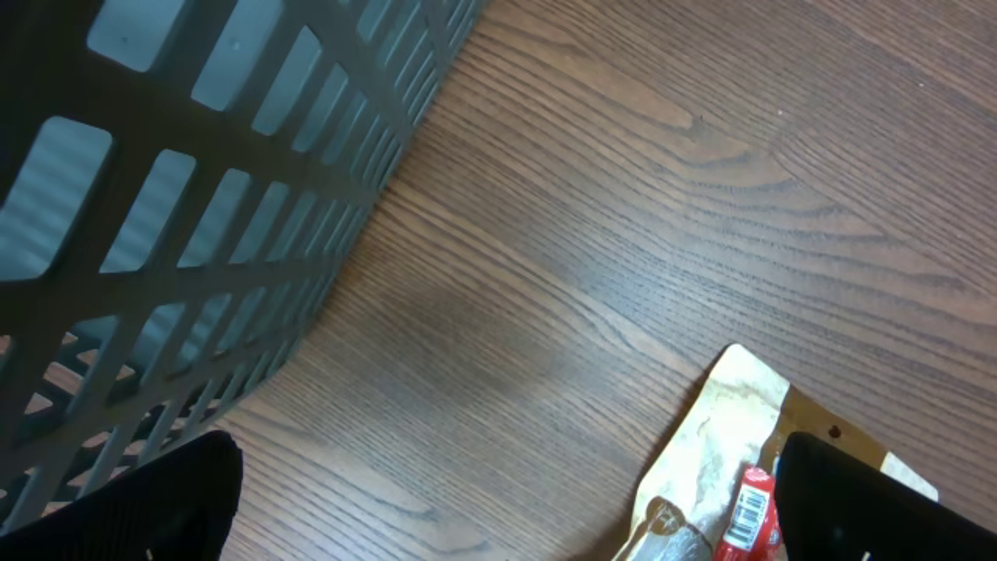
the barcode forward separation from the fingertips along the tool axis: 13 cm
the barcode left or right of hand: Right
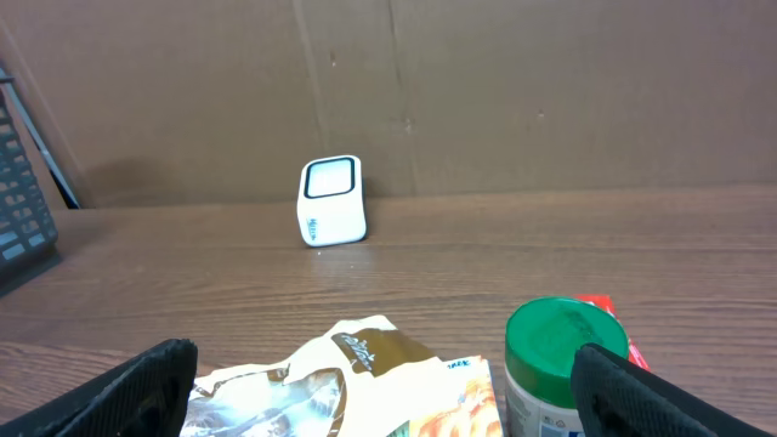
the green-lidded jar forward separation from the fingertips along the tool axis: 11 cm
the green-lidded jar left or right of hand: Right
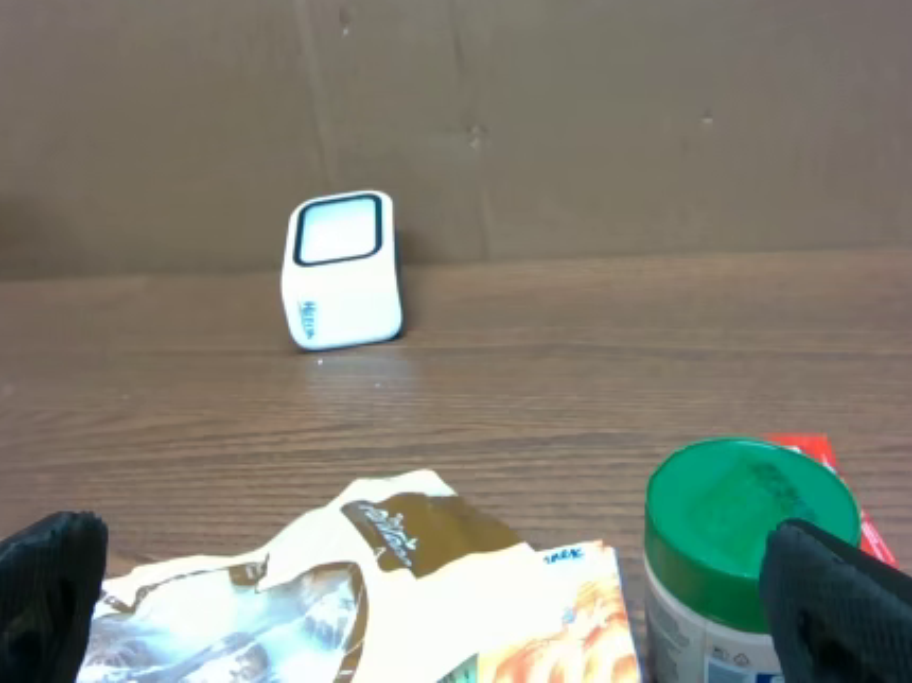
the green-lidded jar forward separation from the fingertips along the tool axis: 11 cm
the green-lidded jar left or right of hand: Right
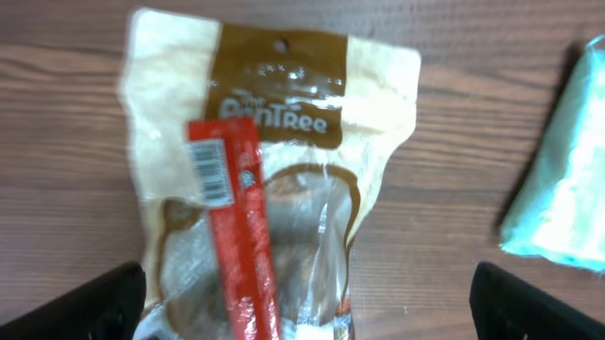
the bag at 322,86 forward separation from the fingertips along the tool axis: 10 cm
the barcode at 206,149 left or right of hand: Left
